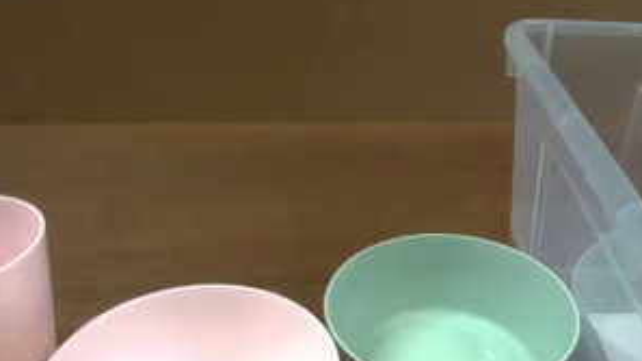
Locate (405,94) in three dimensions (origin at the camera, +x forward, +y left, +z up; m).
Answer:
(0.613, -0.075, 0.075)

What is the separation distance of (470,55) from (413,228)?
202mm

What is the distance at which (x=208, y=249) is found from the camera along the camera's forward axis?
1.479 feet

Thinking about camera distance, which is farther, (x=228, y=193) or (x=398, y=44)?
(x=398, y=44)

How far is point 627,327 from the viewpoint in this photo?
0.25m

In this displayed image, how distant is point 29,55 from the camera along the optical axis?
594mm

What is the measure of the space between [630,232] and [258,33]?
16.52 inches

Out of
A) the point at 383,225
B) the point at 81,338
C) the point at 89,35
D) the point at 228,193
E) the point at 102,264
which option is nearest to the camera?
the point at 81,338

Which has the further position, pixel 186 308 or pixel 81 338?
pixel 186 308

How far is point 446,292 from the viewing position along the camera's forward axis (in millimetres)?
378

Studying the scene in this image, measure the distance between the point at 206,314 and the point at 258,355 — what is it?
0.03m

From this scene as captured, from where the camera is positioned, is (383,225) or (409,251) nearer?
(409,251)

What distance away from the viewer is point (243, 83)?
1.993 ft

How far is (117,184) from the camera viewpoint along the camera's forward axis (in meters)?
0.53

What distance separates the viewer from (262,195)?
0.51 meters

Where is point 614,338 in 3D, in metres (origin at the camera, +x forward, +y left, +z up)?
(0.271, -0.119, -0.064)

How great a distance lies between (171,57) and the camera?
1.955 ft

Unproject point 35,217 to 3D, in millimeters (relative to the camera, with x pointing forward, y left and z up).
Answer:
(324, 123, -17)

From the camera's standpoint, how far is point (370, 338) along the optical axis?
358 millimetres

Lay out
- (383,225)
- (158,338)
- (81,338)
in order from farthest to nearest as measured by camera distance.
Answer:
(383,225) > (158,338) > (81,338)

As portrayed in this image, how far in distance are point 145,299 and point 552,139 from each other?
0.657ft

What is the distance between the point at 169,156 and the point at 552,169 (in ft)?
1.05

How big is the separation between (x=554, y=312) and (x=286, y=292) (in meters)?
0.15
